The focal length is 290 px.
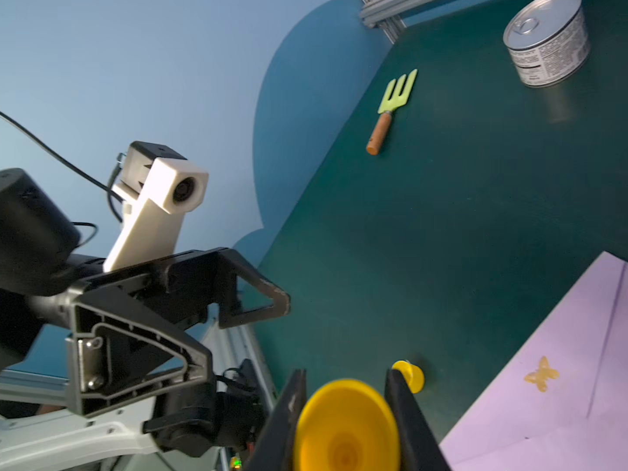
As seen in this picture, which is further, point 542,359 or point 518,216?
point 518,216

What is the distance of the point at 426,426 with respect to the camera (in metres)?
0.07

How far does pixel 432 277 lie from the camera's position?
35.2 centimetres

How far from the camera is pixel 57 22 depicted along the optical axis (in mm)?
460

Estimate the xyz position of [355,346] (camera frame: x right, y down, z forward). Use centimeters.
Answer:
(5.8, 13.9, 39.9)

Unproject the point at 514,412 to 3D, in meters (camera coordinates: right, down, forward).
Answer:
(0.171, 0.140, 0.242)

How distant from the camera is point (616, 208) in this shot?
9.44 inches

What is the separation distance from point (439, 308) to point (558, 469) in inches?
5.94

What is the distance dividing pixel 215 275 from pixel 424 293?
0.24 metres

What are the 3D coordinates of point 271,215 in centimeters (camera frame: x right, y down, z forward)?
(-9.7, -4.5, 69.3)

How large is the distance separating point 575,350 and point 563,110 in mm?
248

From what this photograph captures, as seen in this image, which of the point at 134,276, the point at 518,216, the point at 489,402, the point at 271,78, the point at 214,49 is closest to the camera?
the point at 134,276

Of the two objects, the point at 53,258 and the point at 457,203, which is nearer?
the point at 53,258

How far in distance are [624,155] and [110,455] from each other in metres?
0.65

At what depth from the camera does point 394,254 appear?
414 millimetres

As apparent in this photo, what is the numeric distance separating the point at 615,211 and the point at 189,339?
354 mm

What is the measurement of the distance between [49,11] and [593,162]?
29.00 inches

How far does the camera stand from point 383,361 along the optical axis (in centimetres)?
35.8

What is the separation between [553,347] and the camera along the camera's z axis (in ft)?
0.78

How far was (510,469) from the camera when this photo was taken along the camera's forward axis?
0.757 ft

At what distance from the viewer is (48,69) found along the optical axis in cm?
47.6

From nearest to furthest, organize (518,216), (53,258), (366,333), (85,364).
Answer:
1. (85,364)
2. (53,258)
3. (518,216)
4. (366,333)
